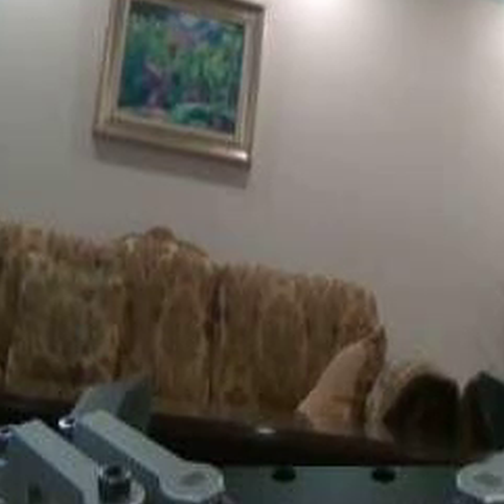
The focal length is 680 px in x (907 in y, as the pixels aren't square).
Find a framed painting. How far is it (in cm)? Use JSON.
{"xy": [178, 65], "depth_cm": 336.5}
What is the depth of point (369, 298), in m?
3.10
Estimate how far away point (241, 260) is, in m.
3.29
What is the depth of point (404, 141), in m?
3.57
